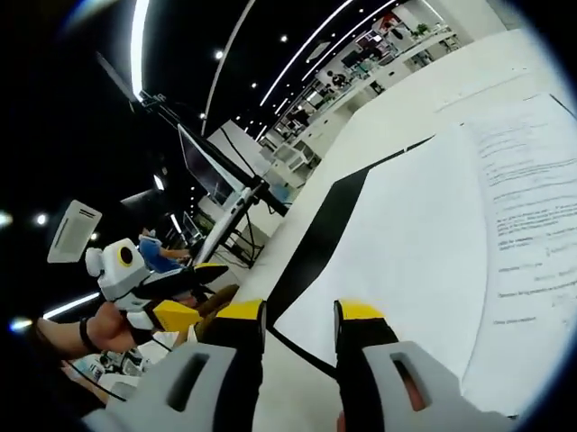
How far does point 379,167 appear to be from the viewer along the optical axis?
0.964 ft

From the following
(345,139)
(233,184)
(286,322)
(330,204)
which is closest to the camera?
(286,322)

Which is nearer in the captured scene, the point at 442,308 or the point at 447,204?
the point at 442,308

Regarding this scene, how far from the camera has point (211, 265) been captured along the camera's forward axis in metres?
0.246

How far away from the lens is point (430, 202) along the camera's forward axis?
6.05 inches

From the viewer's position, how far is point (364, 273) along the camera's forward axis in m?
0.173

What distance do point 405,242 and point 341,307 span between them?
0.098m

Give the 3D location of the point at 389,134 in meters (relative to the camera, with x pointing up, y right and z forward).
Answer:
(0.189, 0.206, 0.352)

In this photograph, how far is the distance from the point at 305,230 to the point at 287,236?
0.240 ft

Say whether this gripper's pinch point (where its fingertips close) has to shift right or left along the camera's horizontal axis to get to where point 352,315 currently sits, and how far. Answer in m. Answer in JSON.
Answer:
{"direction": "right", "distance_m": 0.026}

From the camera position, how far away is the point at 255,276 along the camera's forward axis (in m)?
0.414

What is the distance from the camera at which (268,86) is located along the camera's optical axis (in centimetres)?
440.7

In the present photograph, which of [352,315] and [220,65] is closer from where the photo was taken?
[352,315]

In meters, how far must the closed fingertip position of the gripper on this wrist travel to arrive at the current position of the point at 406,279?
0.085

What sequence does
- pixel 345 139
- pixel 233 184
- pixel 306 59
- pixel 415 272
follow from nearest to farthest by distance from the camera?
1. pixel 415 272
2. pixel 233 184
3. pixel 345 139
4. pixel 306 59

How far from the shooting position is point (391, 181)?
23.6 centimetres

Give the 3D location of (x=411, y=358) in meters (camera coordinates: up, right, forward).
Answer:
(-0.052, 0.043, 0.047)

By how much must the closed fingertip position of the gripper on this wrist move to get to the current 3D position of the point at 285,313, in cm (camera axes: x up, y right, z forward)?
(-6.1, -1.7, 10.3)

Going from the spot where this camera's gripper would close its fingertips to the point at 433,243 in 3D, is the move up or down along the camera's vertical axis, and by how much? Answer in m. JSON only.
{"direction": "up", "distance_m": 0.043}

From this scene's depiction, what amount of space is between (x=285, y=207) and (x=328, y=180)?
22.2 cm

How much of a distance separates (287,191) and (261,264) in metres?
3.752

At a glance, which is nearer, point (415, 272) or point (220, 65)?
point (415, 272)

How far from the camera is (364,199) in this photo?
0.270 meters

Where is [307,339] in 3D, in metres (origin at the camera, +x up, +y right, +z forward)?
(-0.121, 0.013, 0.165)

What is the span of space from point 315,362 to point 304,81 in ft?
20.176

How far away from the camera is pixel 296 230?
0.407 m

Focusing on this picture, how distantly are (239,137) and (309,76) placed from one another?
9.400 feet
